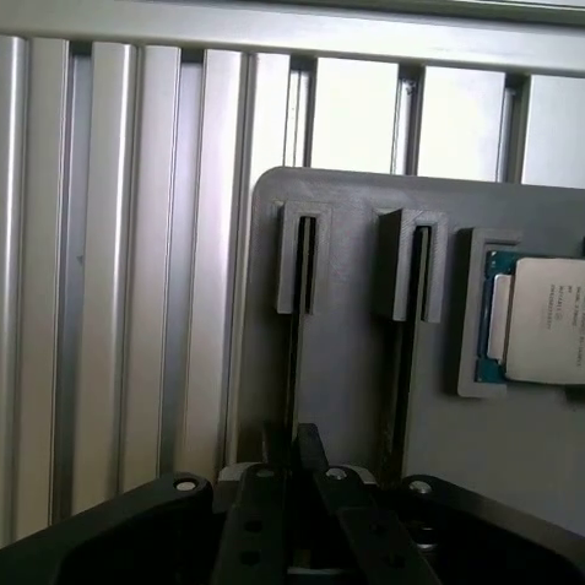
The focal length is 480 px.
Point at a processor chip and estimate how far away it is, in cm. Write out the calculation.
Position in the image: (565, 305)
Endpoints: (557, 383), (571, 259)
Apparent size = sqrt((571 - 557)**2 + (383 - 259)**2) = 125 px
True size ~ 4.2 cm
Depth = focal length * true size / apparent size = 480 * 4.2 / 125 = 16.1 cm
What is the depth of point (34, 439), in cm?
17.9
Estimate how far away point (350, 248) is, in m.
0.169
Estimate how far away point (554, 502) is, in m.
0.176
